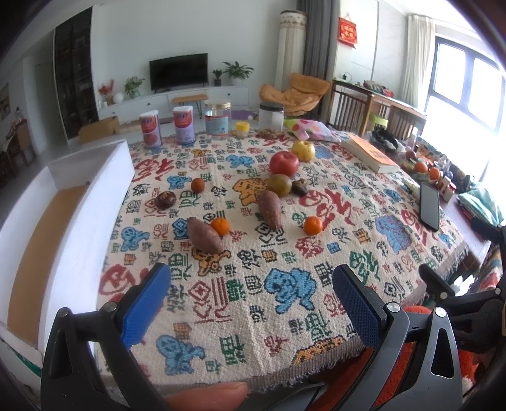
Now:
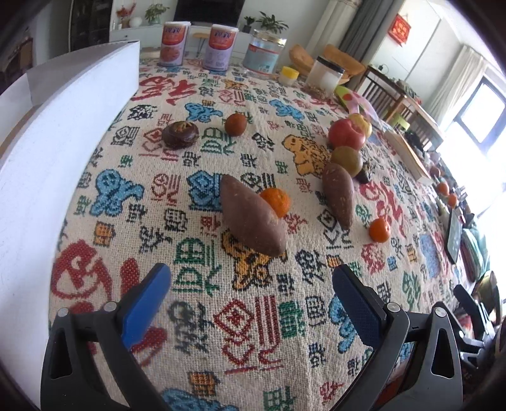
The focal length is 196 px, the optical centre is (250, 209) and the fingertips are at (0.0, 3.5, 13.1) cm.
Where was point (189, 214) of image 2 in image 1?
[174, 242]
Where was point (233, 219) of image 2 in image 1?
[194, 240]
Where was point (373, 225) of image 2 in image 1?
[305, 224]
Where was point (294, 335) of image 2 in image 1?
[237, 299]
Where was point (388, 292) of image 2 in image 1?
[329, 269]
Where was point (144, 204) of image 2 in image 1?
[150, 241]
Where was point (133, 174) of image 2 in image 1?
[142, 227]
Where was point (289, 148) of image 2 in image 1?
[237, 190]
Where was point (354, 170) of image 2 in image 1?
[283, 190]
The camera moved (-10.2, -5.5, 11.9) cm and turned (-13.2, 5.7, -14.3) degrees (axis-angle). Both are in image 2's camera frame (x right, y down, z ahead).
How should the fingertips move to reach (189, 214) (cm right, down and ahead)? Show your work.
In image 1: (174, 242)
Lens distortion: small
Without the rotation = (174, 242) rotated by (13.2, -5.7, 14.3) degrees = (150, 174)
Shift in y = 174 - 214 = -40 px
Pixels from centre = 174 - 209 = -35 px
Depth = (focal length · move down - pixels from centre · move ahead) / shift = (196 · (-5.5) - (-35) · 11.9) / (-40) = (-1078 - (-416.5)) / (-40) = -661.5 / (-40) = 16.5 cm
Right of the camera = (x - centre x) · depth / focal length = (189 - 250) · 16.5 / 196 = -5.1 cm
Down from the camera = (y - centre y) · depth / focal length = (214 - 209) · 16.5 / 196 = 0.4 cm
From the fingertips = (right, down, depth) - fingertips = (-5.1, 0.4, 16.5) - (0.0, 3.5, 13.1) = (-5.1, -3.1, 3.4) cm
Would the fingertips close on that exact spot? no
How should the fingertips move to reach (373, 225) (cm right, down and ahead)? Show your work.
In image 1: (305, 224)
Lens distortion: too large to triangulate
Depth ≈ 22.5 cm
Right of the camera ≈ 16.5 cm
Down from the camera ≈ 2.1 cm
From the fingertips = (right, down, depth) - fingertips = (16.5, 2.1, 22.5) - (0.0, 3.5, 13.1) = (16.5, -1.4, 9.4) cm
Would the fingertips close on that exact spot? no
